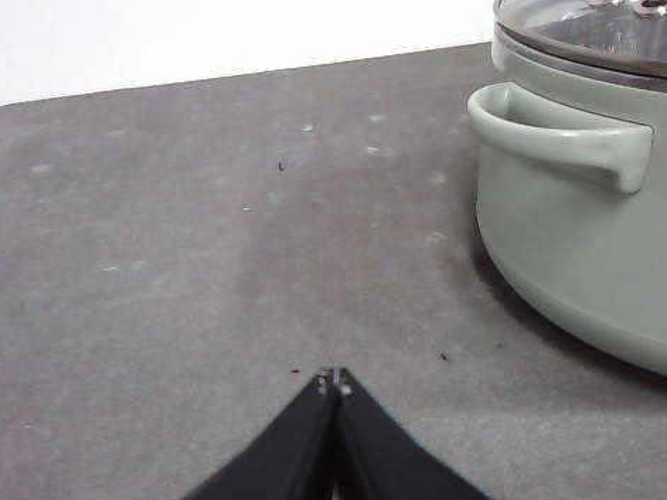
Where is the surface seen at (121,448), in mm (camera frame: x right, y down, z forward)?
(-94, 88, 284)

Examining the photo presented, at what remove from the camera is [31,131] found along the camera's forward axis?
26.38 inches

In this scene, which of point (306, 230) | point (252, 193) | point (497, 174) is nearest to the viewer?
point (497, 174)

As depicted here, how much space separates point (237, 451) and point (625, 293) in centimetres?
17.3

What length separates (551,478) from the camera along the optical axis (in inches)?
9.75

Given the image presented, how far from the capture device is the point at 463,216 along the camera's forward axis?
42.5cm

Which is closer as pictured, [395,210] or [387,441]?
[387,441]

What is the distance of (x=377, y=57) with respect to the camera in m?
0.762

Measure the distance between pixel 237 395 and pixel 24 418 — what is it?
10.2 centimetres

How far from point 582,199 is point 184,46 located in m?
0.610

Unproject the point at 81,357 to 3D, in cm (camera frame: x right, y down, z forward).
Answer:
(-13.4, 5.7, 34.1)

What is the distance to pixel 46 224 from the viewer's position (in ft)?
1.573

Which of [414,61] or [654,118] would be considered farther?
[414,61]

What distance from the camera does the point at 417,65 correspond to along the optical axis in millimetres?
710

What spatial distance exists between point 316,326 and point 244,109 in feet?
1.220

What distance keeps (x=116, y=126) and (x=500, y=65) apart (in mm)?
465

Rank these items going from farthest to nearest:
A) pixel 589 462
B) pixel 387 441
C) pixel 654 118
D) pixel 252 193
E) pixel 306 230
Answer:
pixel 252 193 > pixel 306 230 > pixel 589 462 > pixel 654 118 > pixel 387 441

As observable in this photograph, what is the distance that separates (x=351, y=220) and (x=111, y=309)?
16.5 centimetres

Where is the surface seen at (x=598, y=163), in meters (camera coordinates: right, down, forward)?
(0.092, -0.030, 0.225)

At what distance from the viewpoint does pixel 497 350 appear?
31.2 centimetres

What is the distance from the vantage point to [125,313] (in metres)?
0.371

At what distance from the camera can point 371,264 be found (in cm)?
38.9

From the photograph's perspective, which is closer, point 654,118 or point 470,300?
point 654,118
